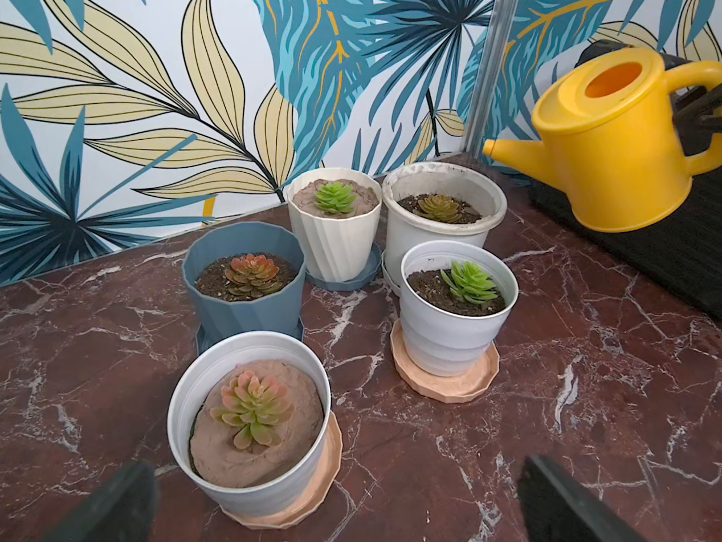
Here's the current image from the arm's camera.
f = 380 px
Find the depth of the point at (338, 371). Approx. 48.2 cm.
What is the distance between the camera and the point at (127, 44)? Approx. 48.7 cm.
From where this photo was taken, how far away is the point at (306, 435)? Approx. 31.7 cm.
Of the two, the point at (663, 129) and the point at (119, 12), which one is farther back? The point at (119, 12).
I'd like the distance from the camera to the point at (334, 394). Approx. 45.9 cm.
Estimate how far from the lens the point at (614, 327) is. Approx. 58.1 cm.
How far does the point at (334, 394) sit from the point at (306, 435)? Approx. 14.3 cm.
